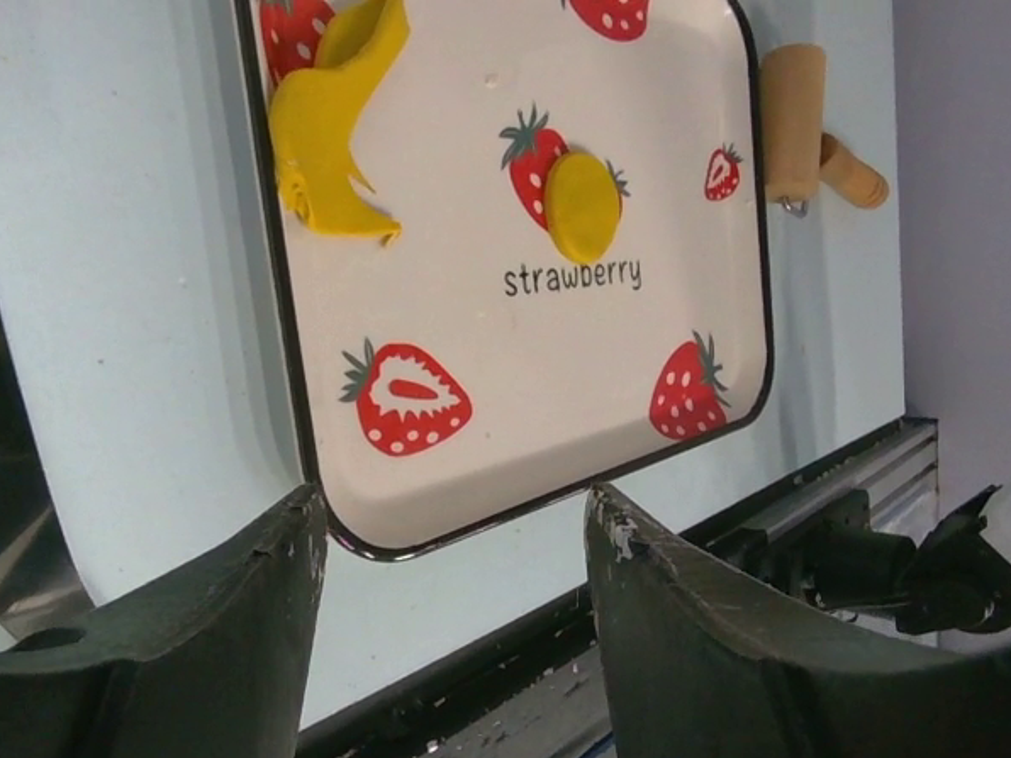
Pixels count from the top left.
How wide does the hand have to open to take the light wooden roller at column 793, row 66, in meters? Around 0.038 meters across.
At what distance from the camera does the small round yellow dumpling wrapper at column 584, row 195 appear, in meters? Its depth is about 0.367 meters.
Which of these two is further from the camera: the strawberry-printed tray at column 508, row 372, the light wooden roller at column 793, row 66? It's the light wooden roller.
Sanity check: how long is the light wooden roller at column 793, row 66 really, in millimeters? My estimate is 105 millimeters.
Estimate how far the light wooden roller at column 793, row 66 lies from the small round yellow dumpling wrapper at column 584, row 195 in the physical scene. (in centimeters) I get 21.4 centimeters.
